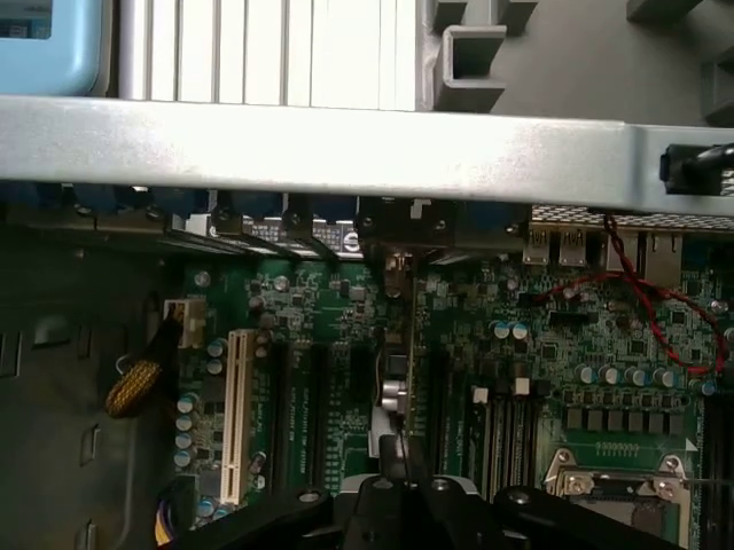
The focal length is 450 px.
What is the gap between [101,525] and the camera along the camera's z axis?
0.615ft

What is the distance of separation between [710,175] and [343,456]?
0.667ft

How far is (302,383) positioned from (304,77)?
0.172 metres

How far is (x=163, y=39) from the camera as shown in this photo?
26.1 centimetres

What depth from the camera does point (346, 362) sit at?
9.31 inches

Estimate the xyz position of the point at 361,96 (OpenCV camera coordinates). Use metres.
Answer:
(-0.002, -0.105, 0.257)

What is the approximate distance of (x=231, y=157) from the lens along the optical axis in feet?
0.282

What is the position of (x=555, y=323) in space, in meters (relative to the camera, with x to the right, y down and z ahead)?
(0.099, 0.023, 0.234)

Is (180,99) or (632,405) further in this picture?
(180,99)

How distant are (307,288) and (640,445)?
19.2 centimetres

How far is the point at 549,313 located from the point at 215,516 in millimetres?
200

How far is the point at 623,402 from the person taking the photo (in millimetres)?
232

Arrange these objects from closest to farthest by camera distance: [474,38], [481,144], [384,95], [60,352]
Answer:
[481,144], [60,352], [474,38], [384,95]

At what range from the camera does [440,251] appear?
145 millimetres

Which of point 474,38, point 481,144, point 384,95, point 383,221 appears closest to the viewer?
point 481,144

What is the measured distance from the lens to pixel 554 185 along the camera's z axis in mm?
85

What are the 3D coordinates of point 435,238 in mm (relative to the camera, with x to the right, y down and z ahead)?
(19, -12, 127)

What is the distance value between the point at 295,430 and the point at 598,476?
6.20 inches

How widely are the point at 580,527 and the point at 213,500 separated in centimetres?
19.8

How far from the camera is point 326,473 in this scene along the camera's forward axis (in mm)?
235

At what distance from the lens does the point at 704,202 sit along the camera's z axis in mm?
86

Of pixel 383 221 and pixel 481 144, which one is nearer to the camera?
pixel 481 144

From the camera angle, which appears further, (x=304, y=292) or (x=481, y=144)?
(x=304, y=292)
